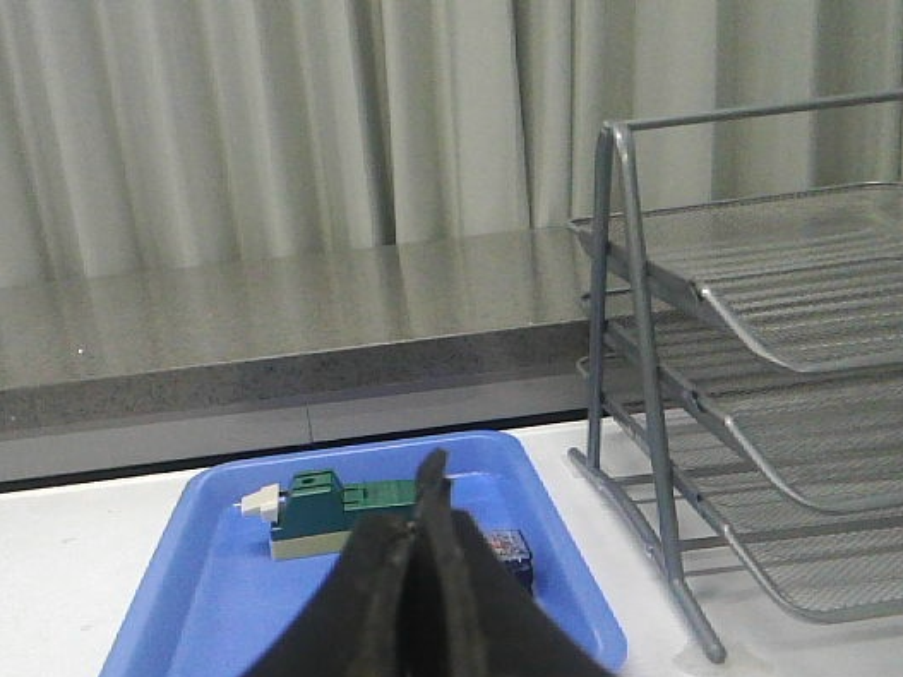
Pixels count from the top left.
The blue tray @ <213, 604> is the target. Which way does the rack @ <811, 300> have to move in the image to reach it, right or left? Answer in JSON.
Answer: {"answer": "left"}
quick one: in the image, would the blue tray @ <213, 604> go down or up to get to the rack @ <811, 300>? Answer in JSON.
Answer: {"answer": "up"}
